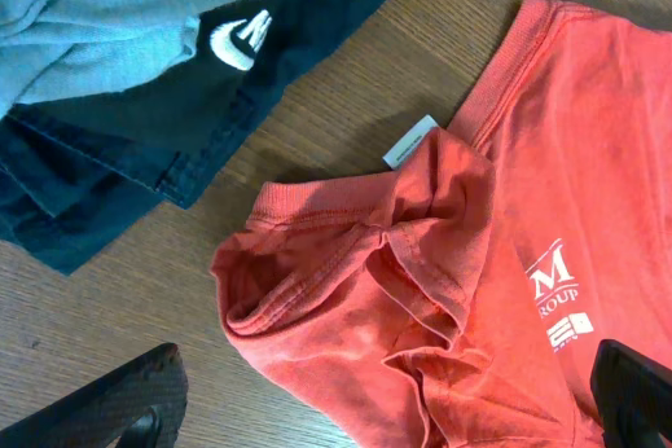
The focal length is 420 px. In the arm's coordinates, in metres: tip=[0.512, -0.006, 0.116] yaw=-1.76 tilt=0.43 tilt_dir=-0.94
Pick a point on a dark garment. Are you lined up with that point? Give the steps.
Dark garment: pixel (73, 180)
Spot straight below the gripper: (323, 260)
Offset right in the image ≈ -0.093 m
Offset up in the image ≈ 0.036 m
Image right, in the arm's axes = (cos(yaw), sin(yaw)) = (cos(-1.76), sin(-1.76)) = (-0.188, -0.982)
Image up, in the arm's axes = (-sin(yaw), cos(yaw)) = (0.982, -0.188)
Move = offset right × image right + offset up × image up = -0.093 × (-0.188, -0.982) + 0.036 × (0.982, -0.188) = (0.053, 0.085) m
Target = tip + move = (0.512, -0.006) + (0.053, 0.085) = (0.565, 0.079) m
Distance to move = √(0.053² + 0.085²) = 0.100 m
Lined up (within 0.02 m)? 0.100 ≥ 0.02, so no
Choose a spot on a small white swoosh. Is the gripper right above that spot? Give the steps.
Small white swoosh: pixel (231, 55)
Spot straight below the gripper: (323, 260)
Offset right in the image ≈ -0.035 m
Offset up in the image ≈ 0.081 m
Image right, in the arm's axes = (cos(yaw), sin(yaw)) = (cos(-1.76), sin(-1.76)) = (-0.188, -0.982)
Image up, in the arm's axes = (-sin(yaw), cos(yaw)) = (0.982, -0.188)
Move = offset right × image right + offset up × image up = -0.035 × (-0.188, -0.982) + 0.081 × (0.982, -0.188) = (0.086, 0.019) m
Target = tip + move = (0.512, -0.006) + (0.086, 0.019) = (0.598, 0.013) m
Distance to move = √(0.086² + 0.019²) = 0.088 m
Lined up (within 0.02 m)? 0.088 ≥ 0.02, so no
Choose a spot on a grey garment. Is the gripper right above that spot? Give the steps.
Grey garment: pixel (78, 39)
Spot straight below the gripper: (323, 260)
Offset right in the image ≈ -0.073 m
Offset up in the image ≈ 0.077 m
Image right, in the arm's axes = (cos(yaw), sin(yaw)) = (cos(-1.76), sin(-1.76)) = (-0.188, -0.982)
Image up, in the arm's axes = (-sin(yaw), cos(yaw)) = (0.982, -0.188)
Move = offset right × image right + offset up × image up = -0.073 × (-0.188, -0.982) + 0.077 × (0.982, -0.188) = (0.089, 0.057) m
Target = tip + move = (0.512, -0.006) + (0.089, 0.057) = (0.601, 0.051) m
Distance to move = √(0.089² + 0.057²) = 0.106 m
Lined up (within 0.02 m)? 0.106 ≥ 0.02, so no
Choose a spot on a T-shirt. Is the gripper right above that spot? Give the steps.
T-shirt: pixel (582, 220)
Spot straight below the gripper: (323, 260)
Offset right in the image ≈ 0.158 m
Offset up in the image ≈ 0.009 m
Image right, in the arm's axes = (cos(yaw), sin(yaw)) = (cos(-1.76), sin(-1.76)) = (-0.188, -0.982)
Image up, in the arm's axes = (-sin(yaw), cos(yaw)) = (0.982, -0.188)
Move = offset right × image right + offset up × image up = 0.158 × (-0.188, -0.982) + 0.009 × (0.982, -0.188) = (-0.021, -0.157) m
Target = tip + move = (0.512, -0.006) + (-0.021, -0.157) = (0.491, -0.163) m
Distance to move = √((-0.021)² + (-0.157)²) = 0.158 m
Lined up (within 0.02 m)? 0.158 ≥ 0.02, so no
